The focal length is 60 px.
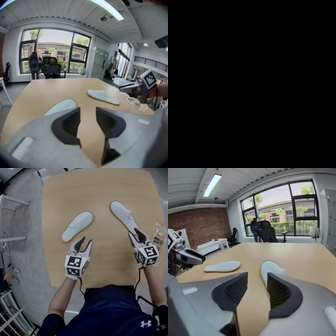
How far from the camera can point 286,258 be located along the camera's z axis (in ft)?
1.102

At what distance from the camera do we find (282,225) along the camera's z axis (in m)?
2.124

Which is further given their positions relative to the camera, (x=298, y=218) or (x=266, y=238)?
(x=298, y=218)

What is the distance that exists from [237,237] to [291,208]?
316.9cm

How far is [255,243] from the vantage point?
73.7 centimetres

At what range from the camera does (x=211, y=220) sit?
2616mm

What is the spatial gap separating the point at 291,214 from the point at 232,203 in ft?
10.297

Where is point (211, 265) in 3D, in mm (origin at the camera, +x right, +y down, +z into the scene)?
(-291, 102, 398)

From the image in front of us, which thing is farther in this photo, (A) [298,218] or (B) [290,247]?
(A) [298,218]

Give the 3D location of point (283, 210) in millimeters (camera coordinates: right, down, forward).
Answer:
(1224, -1611, 1795)

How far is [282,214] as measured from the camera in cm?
189.7

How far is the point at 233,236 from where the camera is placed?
3.223m

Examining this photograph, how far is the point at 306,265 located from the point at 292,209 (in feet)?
7.934

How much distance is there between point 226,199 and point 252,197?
1563mm

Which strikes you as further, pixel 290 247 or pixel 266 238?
pixel 266 238

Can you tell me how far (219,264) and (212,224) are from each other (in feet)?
11.163

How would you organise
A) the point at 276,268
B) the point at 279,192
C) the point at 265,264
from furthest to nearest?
the point at 279,192 > the point at 265,264 > the point at 276,268

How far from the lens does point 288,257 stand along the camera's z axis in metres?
0.342

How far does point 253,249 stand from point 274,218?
91.62 inches

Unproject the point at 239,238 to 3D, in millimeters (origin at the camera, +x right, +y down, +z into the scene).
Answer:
(-795, -820, 3546)

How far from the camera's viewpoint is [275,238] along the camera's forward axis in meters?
1.138

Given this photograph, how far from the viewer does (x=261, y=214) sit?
2.422 metres

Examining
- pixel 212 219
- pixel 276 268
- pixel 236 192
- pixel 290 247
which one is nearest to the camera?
pixel 276 268
